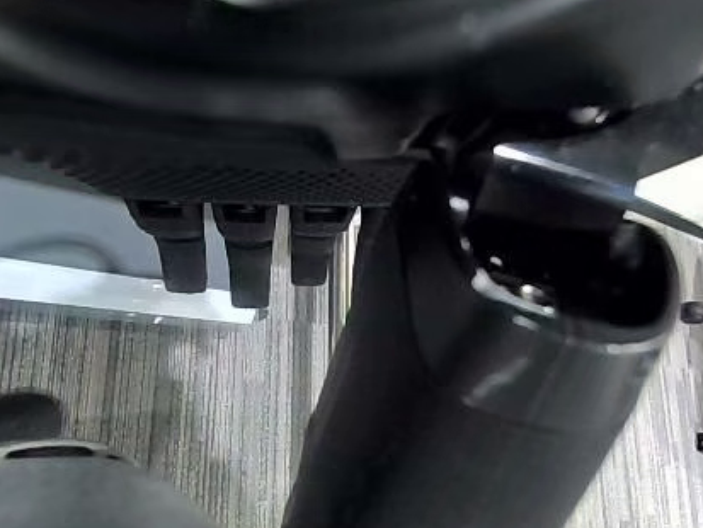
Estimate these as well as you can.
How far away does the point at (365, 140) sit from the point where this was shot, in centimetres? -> 6.7 centimetres.
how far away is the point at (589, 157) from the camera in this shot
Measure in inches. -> Around 2.6 inches.
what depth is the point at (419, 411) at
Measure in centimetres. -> The camera is 6.5 centimetres from the point at (419, 411).
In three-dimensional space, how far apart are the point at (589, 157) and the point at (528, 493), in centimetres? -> Roughly 4.3 centimetres.
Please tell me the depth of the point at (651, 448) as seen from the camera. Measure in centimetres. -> Somewhere near 126.9 centimetres.
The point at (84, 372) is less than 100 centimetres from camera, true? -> yes
